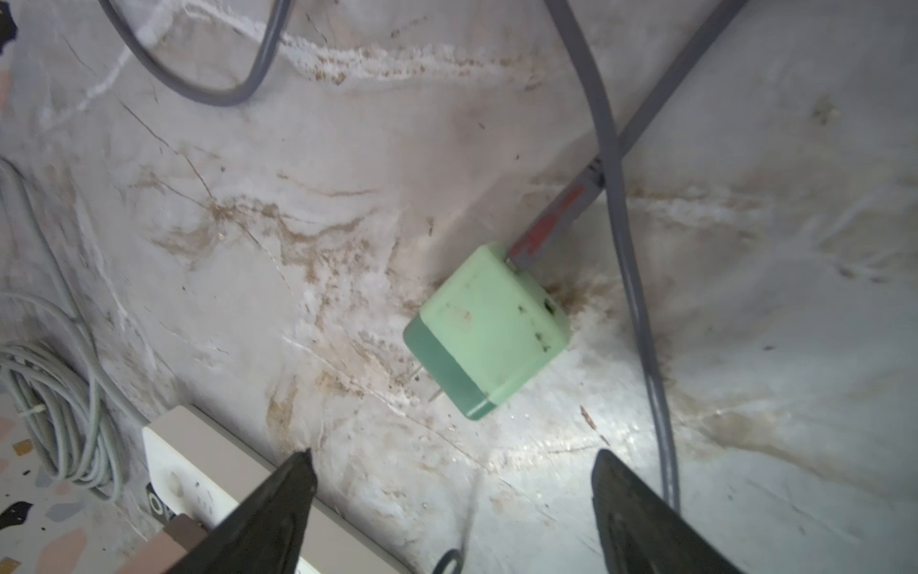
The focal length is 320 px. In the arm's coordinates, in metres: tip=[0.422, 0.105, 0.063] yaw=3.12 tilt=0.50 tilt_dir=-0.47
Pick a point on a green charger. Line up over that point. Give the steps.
Green charger: at (489, 330)
Spot straight below the gripper: (478, 429)
Error right in the picture ≈ 0.003 m
Error up in the picture ≈ 0.034 m
Picture right, in the arm's axes = (cos(yaw), sin(yaw)) = (cos(3.12), sin(3.12)) = (-1.000, 0.022)
Picture up, in the arm's axes = (-sin(yaw), cos(yaw)) = (-0.022, -1.000)
Move = error right · picture right + error up · picture up = 0.003 · (-1.000, 0.022) + 0.034 · (-0.022, -1.000) = (-0.004, -0.034) m
Goal = tip + move = (0.422, 0.105) + (-0.004, -0.034) = (0.418, 0.071) m
Length of the move = √((-0.004)² + (-0.034)²) = 0.034 m
Lined up to begin with (within 0.02 m)? 0.034 ≥ 0.02, so no
